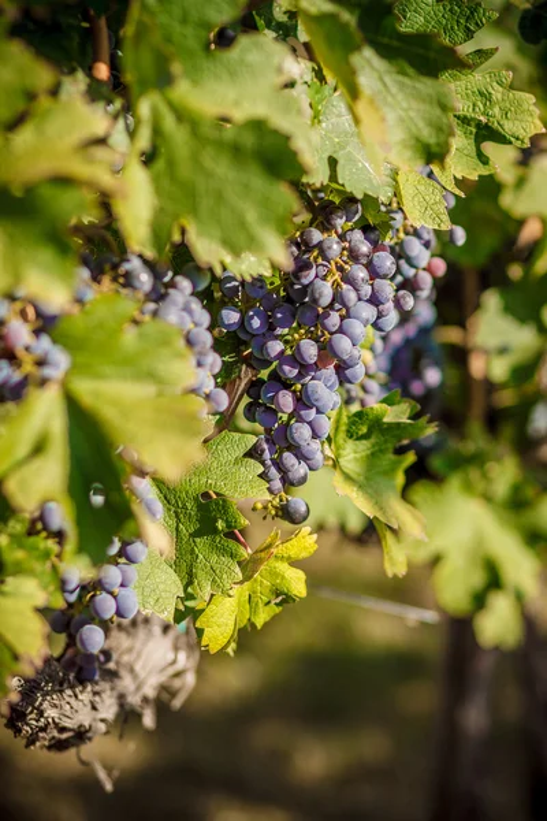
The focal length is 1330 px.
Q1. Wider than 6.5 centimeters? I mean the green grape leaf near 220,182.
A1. Yes.

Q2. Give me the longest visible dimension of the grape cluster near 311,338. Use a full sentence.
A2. The overall length of the grape cluster near 311,338 works out to 17.2 centimeters.

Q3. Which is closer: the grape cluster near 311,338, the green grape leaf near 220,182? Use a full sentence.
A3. In the depth comparison of the grape cluster near 311,338 and the green grape leaf near 220,182, the closer one is the green grape leaf.

